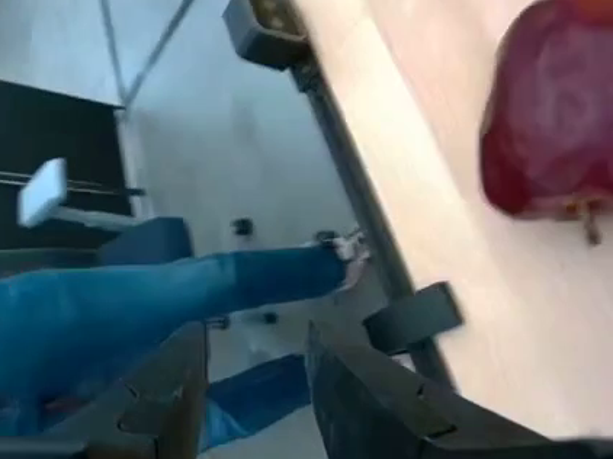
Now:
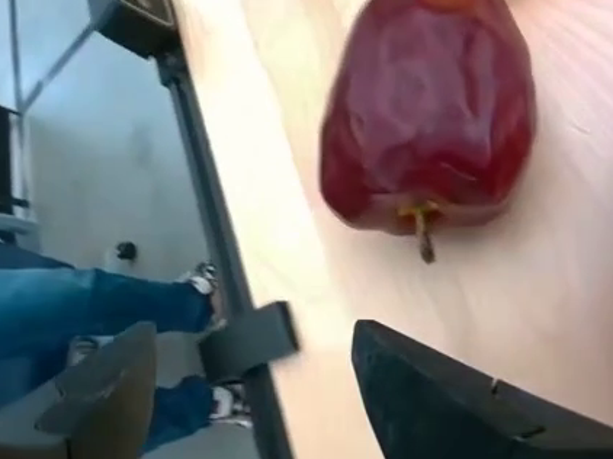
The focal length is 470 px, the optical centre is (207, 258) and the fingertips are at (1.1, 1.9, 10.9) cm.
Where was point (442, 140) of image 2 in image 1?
[607, 149]
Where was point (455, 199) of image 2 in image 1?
out of view
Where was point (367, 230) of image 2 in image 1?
[529, 220]
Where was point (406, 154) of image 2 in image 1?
[571, 164]
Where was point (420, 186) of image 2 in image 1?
[585, 188]
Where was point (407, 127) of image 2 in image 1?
[571, 140]
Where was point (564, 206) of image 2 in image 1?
out of view
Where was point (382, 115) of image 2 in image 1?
[544, 130]
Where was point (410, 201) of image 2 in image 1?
[574, 197]
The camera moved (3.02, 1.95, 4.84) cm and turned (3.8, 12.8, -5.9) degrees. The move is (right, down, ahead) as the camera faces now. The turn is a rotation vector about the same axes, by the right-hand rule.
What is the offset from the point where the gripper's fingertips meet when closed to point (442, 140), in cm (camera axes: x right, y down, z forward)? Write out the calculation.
Match in image 1: (607, 149)
Lens distortion: small
Corrected for the turn = (607, 149) rotated by (-3.8, -12.8, 5.9) degrees = (456, 225)
Disparity in y = 225 - 140 = 85 px
Pixels from centre = 225 - 258 = -33 px
Depth = (focal length * move down - pixels from centre * move ahead) / disparity = (470 * 1.95 - (-33) * 4.84) / 85 = (916.5 - (-159.72)) / 85 = 1076.22 / 85 = 12.7 cm
Right of the camera = (x - centre x) * depth / focal length = (442 - 207) * 12.7 / 470 = 6.3 cm
Down from the camera = (y - centre y) * depth / focal length = (140 - 258) * 12.7 / 470 = -3.2 cm
From the fingertips = (right, down, depth) - fingertips = (6.3, -3.2, 12.7) - (1.1, 1.9, 10.9) = (5.2, -5.1, 1.8) cm
Between the fingers? no
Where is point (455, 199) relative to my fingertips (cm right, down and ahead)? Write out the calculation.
Match in image 1: out of view, so can't triangulate
Estimated depth ≈ 13.4 cm
Right of the camera = (x - centre x) * depth / focal length = (455 - 207) * 13.4 / 470 = 7.1 cm
Down from the camera = (y - centre y) * depth / focal length = (199 - 258) * 13.4 / 470 = -1.7 cm
From the fingertips = (right, down, depth) - fingertips = (7.1, -1.7, 13.4) - (1.1, 1.9, 10.9) = (6.0, -3.6, 2.5) cm
Between the fingers? no
